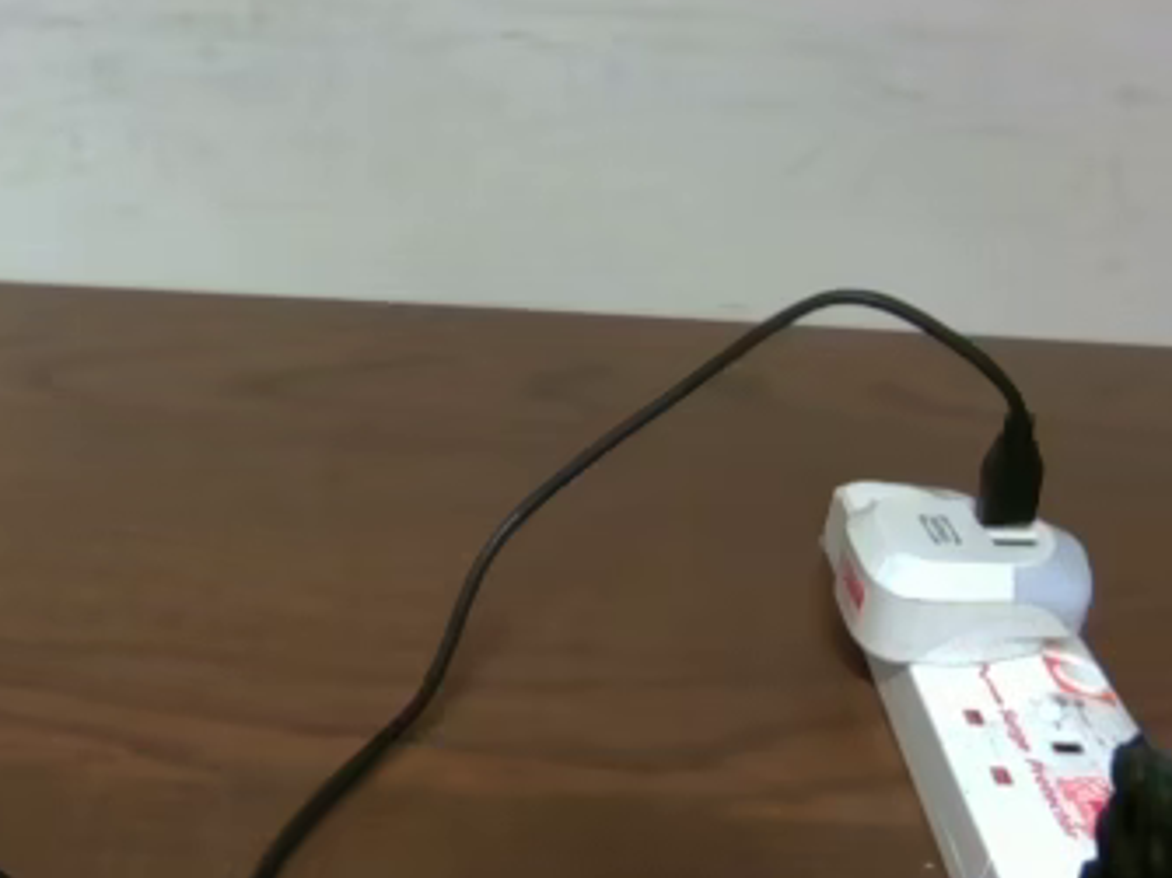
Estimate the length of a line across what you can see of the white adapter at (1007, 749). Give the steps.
True size ≈ 6.2 cm
Edge pixels: (919, 785), (1120, 704)
Apparent size = sqrt((1120 - 919)^2 + (785 - 704)^2) = 217 px
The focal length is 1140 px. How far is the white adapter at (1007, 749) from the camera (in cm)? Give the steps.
Depth = focal length * true size / apparent size = 1140 * 6.2 / 217 = 32.6 cm
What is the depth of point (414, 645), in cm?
36.9
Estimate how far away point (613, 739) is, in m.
0.337
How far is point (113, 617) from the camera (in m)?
0.375
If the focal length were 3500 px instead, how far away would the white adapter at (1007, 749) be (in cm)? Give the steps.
Depth = focal length * true size / apparent size = 3500 * 6.2 / 217 = 100.0 cm
